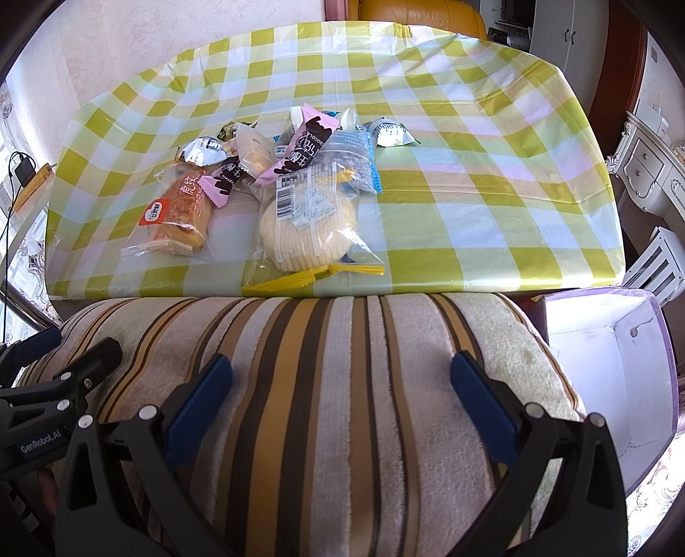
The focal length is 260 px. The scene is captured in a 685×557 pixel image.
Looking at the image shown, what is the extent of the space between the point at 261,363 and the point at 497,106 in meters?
0.503

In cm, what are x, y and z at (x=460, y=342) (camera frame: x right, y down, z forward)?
(6.0, 3.0, 12.0)

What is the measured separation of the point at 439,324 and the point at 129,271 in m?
0.285

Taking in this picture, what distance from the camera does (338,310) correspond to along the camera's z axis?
0.150m

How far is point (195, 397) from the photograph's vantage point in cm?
7.5

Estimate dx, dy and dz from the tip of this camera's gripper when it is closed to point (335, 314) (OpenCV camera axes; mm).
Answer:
(-5, -19, 17)

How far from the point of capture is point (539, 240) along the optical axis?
205 millimetres

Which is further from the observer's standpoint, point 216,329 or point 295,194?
point 295,194

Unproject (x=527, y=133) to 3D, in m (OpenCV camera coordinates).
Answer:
(0.288, -0.230, 0.284)

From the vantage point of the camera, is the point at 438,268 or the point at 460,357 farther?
the point at 438,268

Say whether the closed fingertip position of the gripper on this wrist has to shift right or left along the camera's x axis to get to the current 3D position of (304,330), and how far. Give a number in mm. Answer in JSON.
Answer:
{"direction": "left", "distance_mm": 20}

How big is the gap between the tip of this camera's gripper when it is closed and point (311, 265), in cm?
6.9

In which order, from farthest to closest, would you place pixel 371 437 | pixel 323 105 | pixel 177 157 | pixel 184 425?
pixel 323 105
pixel 177 157
pixel 371 437
pixel 184 425

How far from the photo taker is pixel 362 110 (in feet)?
1.197

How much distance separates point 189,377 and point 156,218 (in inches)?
5.47

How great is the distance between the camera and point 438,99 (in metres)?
0.366

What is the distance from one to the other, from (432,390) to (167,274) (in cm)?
22.8

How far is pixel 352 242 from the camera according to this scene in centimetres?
17.2

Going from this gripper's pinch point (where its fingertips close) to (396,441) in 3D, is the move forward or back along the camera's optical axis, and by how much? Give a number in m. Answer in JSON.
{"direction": "back", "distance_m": 0.047}

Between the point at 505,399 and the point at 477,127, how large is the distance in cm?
41.3

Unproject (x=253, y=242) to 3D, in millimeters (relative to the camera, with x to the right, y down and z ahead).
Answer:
(-75, -34, 215)

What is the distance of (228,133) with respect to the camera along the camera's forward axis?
0.315m

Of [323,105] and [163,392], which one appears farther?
[323,105]

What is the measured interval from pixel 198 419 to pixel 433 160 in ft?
1.053

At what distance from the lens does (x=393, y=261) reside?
0.198 meters

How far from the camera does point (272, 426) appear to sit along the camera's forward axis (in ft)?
0.297

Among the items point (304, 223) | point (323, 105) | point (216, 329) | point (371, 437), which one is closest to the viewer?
point (371, 437)
